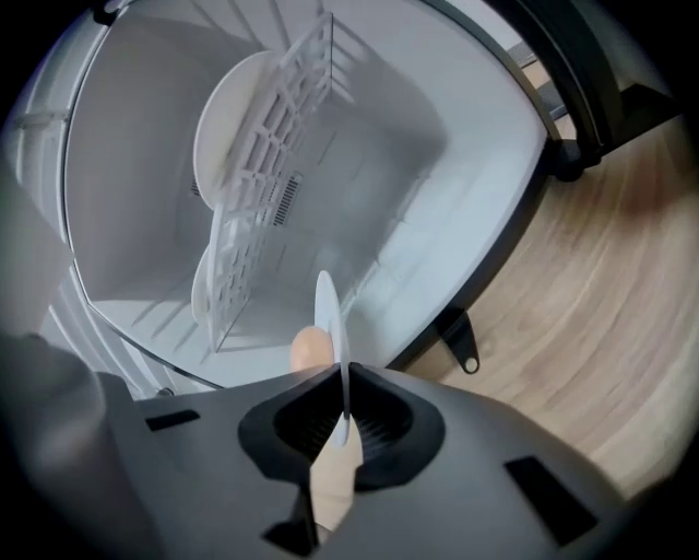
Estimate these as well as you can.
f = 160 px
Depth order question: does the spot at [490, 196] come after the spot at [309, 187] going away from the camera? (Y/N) N.
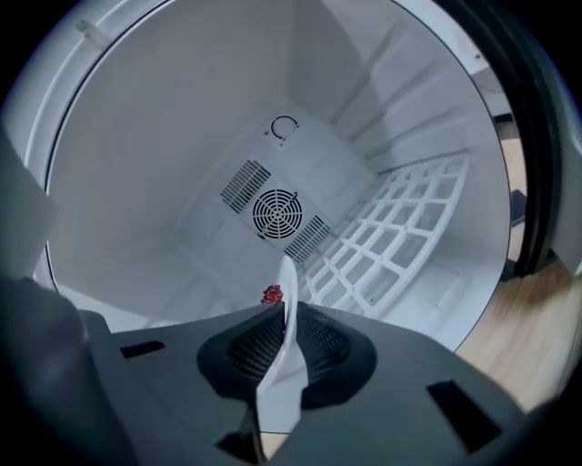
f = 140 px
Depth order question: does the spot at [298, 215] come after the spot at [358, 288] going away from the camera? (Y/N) Y.
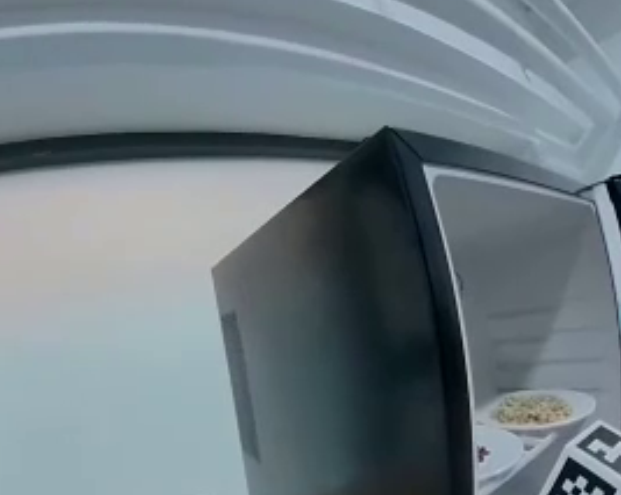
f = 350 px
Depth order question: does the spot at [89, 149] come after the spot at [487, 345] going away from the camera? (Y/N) Y.
